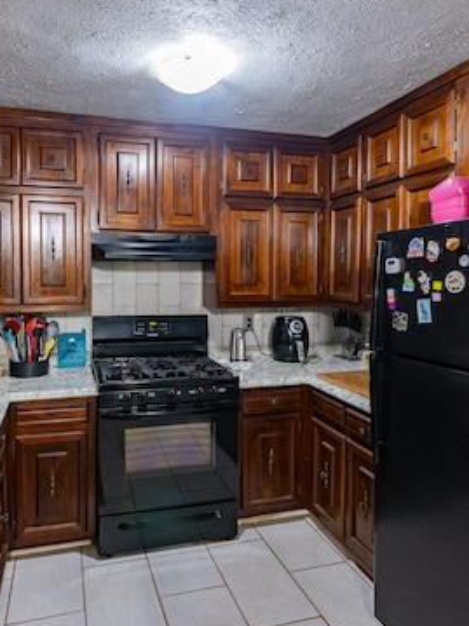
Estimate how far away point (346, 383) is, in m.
2.38
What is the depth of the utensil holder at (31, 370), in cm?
242.0
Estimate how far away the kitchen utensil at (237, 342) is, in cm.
282.8
